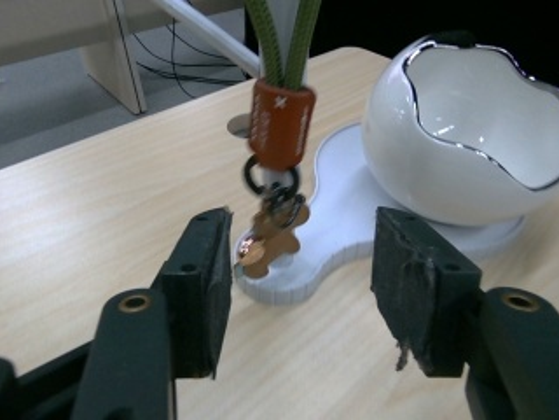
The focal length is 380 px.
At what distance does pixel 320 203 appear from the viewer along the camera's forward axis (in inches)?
11.03

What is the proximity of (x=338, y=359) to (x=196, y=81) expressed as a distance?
1.849 m

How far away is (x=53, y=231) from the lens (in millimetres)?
273

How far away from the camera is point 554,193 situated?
223mm

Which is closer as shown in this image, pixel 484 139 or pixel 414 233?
pixel 414 233

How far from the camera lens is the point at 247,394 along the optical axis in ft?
0.640

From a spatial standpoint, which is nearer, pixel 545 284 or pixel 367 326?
pixel 367 326

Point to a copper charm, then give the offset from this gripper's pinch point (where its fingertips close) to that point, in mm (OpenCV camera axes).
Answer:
(273, 240), offset (-11, 9, 98)

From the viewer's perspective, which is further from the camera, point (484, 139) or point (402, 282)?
point (484, 139)

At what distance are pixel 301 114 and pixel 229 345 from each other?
0.138 m

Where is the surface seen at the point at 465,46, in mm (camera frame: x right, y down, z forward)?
(116, -102, 238)

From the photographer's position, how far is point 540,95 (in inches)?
10.32

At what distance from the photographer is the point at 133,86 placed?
4.954 feet

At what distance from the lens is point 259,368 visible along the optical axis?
0.205 meters

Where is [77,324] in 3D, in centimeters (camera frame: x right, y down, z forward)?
(-11.9, 6.8, 22.0)

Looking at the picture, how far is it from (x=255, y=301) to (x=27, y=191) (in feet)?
0.710

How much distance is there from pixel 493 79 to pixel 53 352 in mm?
337

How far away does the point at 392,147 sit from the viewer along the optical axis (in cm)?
23.1
